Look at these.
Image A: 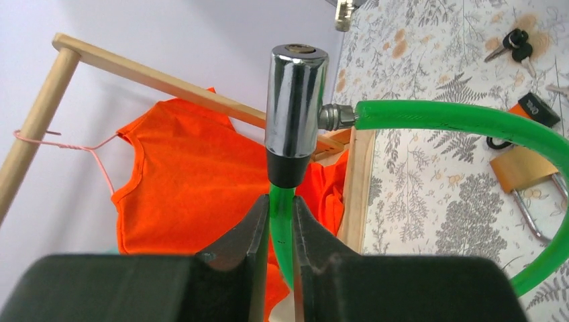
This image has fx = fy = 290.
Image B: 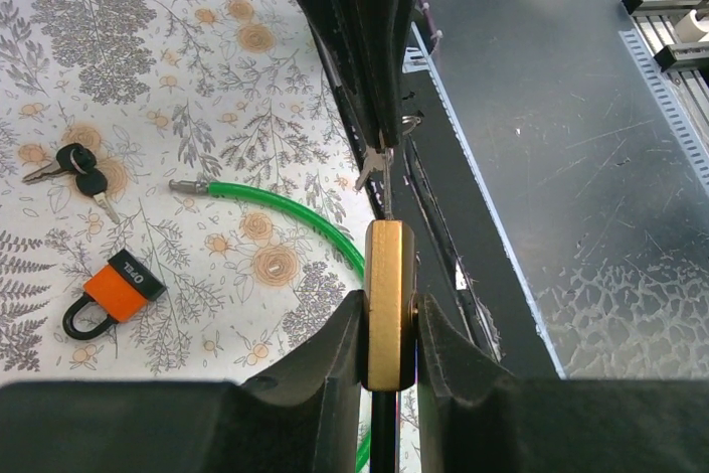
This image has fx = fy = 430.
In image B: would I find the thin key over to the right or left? Left.
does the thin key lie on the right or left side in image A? Right.
